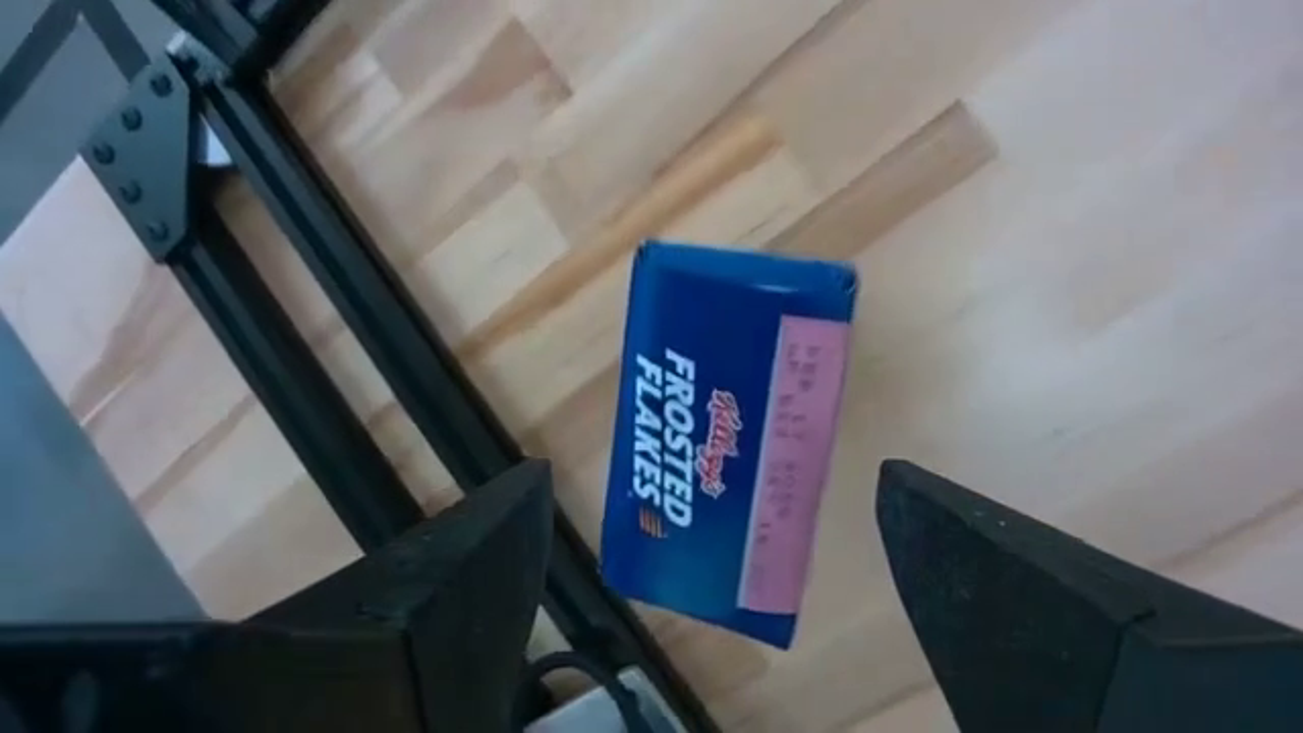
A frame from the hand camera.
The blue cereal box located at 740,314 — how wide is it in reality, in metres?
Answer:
0.042 m
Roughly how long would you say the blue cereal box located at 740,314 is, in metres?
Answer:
0.073 m
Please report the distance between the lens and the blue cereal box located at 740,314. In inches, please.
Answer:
4.8 in
